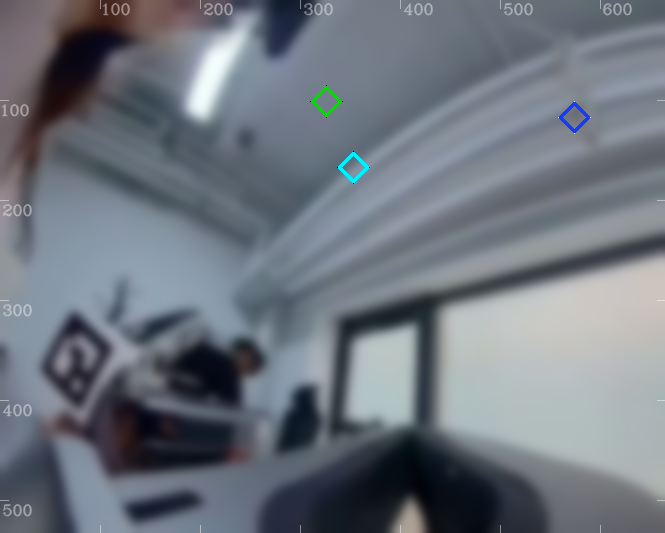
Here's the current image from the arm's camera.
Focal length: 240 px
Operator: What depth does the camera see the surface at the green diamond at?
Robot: 78.4 inches
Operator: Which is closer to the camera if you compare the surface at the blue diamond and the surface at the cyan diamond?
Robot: The surface at the blue diamond
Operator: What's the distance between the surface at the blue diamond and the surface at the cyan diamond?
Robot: 83.8 inches
